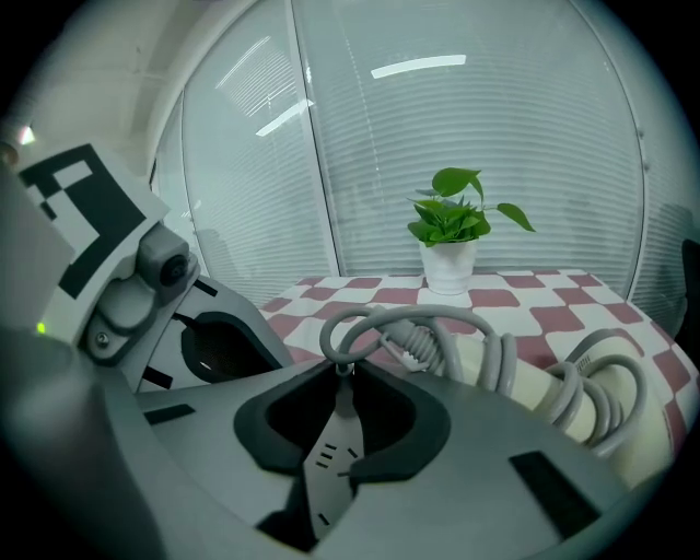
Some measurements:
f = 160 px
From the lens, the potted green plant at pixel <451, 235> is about 22 centimetres away.
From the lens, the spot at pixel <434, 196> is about 27 centimetres away.
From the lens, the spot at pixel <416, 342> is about 9 centimetres away.
